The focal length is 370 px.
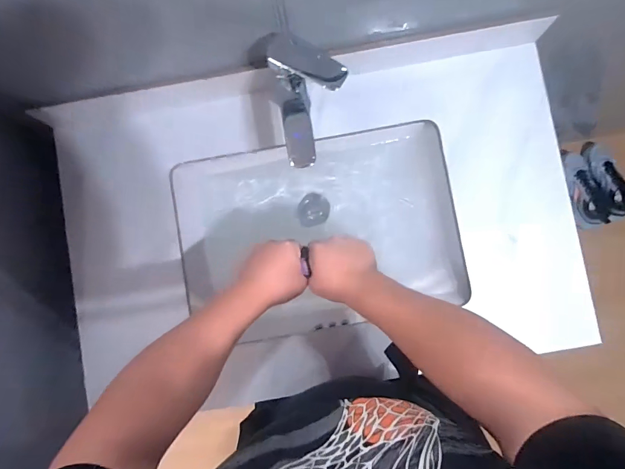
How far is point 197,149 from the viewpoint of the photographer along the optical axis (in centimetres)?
64.2

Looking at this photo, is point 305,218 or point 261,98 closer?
point 261,98

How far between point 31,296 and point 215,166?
0.351 meters

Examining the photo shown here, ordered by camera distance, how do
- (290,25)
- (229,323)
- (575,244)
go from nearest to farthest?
(229,323), (290,25), (575,244)

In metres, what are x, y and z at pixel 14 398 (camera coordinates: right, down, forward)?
(-0.449, 0.247, 0.555)

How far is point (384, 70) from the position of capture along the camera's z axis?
57.6 centimetres

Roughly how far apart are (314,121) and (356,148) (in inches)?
4.62

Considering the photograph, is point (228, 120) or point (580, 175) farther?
point (580, 175)

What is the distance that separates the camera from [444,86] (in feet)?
1.881

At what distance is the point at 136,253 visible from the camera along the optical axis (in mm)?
596

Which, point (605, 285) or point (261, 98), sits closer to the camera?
point (261, 98)

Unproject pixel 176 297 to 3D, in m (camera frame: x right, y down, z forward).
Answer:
(-0.216, 0.101, 0.588)

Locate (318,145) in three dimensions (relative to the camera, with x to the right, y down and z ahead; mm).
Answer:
(11, -164, 686)

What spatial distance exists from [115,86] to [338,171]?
14.91 inches

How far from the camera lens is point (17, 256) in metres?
0.540

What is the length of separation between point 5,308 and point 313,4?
0.606 metres

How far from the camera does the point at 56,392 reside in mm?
625

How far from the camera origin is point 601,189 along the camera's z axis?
4.217ft

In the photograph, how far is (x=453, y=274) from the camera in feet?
2.014

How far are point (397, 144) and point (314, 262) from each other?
0.935 ft

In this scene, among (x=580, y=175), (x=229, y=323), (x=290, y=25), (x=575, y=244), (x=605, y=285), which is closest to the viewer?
(x=229, y=323)

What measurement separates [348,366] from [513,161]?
412 millimetres

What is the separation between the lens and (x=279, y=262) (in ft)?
1.573
